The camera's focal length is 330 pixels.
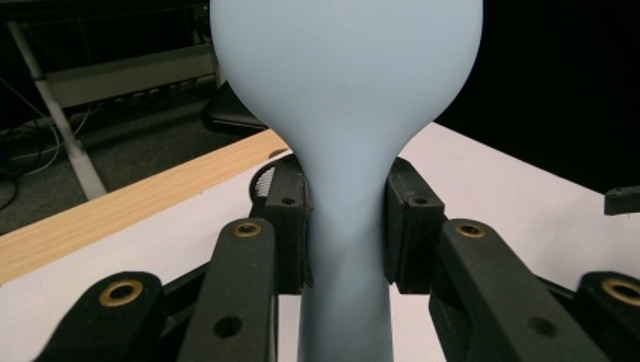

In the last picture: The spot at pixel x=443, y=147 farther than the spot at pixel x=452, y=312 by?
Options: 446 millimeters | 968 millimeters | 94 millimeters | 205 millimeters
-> 446 millimeters
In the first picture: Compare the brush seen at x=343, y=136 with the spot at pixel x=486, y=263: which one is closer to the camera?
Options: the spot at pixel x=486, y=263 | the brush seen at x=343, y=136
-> the spot at pixel x=486, y=263
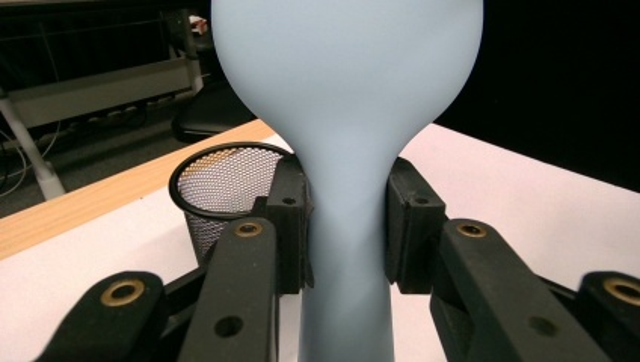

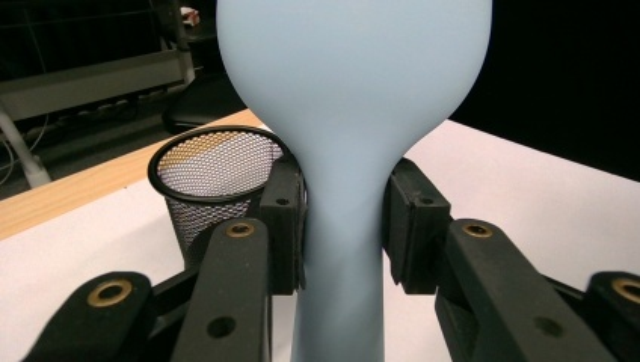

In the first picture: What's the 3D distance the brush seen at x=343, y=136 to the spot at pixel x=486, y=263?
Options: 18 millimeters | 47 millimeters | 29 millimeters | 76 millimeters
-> 47 millimeters
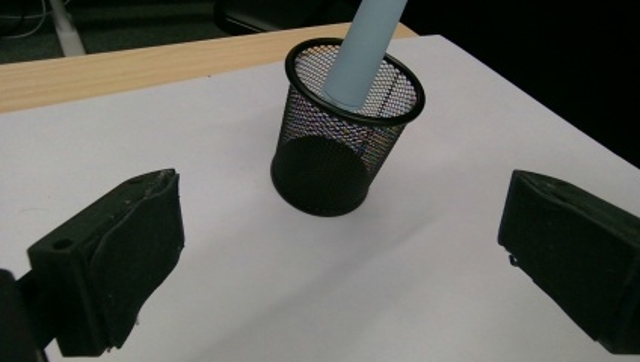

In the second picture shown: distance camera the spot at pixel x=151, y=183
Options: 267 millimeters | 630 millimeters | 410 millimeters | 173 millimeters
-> 410 millimeters
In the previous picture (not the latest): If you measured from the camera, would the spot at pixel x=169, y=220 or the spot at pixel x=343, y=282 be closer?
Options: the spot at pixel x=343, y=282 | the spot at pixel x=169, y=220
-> the spot at pixel x=343, y=282
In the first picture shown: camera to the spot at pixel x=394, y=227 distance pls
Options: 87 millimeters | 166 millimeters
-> 87 millimeters
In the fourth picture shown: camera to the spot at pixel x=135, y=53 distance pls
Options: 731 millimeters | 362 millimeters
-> 362 millimeters
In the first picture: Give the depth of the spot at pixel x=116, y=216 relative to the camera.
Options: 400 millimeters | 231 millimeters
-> 400 millimeters
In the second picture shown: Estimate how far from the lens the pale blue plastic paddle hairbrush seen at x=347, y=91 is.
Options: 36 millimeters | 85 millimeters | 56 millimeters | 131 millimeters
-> 85 millimeters
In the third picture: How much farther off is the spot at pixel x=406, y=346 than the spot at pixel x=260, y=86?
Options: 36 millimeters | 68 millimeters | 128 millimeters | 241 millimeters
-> 128 millimeters
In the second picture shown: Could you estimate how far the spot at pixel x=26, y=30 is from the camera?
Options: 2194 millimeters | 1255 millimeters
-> 1255 millimeters
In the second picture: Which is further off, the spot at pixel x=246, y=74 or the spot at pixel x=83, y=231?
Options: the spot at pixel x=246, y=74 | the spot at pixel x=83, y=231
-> the spot at pixel x=83, y=231
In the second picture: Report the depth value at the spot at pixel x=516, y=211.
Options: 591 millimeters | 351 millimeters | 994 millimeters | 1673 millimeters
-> 351 millimeters
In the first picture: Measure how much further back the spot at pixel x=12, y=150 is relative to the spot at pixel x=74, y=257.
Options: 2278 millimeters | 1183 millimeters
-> 1183 millimeters
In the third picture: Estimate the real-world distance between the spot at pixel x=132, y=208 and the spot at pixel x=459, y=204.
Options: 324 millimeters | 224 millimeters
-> 324 millimeters
